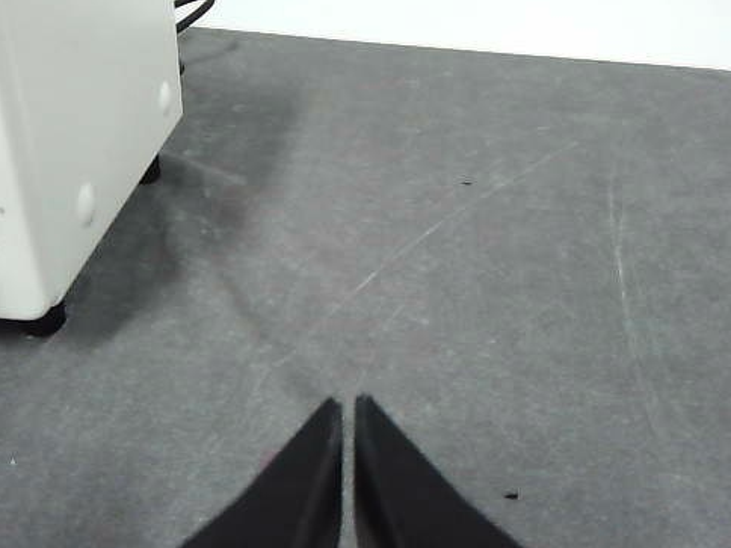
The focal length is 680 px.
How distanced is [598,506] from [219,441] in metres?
0.141

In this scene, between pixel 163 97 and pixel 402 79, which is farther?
pixel 402 79

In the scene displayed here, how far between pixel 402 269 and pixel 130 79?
0.543 ft

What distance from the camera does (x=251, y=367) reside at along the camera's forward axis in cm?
29.2

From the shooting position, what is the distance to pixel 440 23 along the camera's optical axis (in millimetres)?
663

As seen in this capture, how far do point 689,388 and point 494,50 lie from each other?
1.508 feet

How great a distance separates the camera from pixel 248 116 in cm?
50.7

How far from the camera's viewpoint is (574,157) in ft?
1.617

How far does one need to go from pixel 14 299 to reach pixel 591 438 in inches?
9.12

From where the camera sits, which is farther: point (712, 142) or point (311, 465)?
point (712, 142)

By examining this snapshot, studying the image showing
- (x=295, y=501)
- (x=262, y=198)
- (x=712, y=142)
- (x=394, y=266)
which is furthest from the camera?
(x=712, y=142)

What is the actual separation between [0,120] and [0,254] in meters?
0.054

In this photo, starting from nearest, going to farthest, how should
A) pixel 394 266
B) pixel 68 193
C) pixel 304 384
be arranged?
1. pixel 68 193
2. pixel 304 384
3. pixel 394 266

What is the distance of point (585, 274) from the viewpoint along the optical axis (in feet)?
1.222

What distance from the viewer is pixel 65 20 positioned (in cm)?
24.9

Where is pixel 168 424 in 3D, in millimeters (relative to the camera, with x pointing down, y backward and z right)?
(58, -263, -76)

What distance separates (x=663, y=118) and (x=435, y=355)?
0.375 meters

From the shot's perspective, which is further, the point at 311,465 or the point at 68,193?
the point at 68,193

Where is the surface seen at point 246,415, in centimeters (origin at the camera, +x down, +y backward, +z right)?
(5.6, -27.1, -4.7)

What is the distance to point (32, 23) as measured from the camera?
0.736 feet

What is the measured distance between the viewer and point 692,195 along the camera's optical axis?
46.0 centimetres

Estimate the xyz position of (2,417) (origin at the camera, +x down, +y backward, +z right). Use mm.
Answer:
(55, -258, -138)

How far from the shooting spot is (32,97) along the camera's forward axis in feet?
0.752
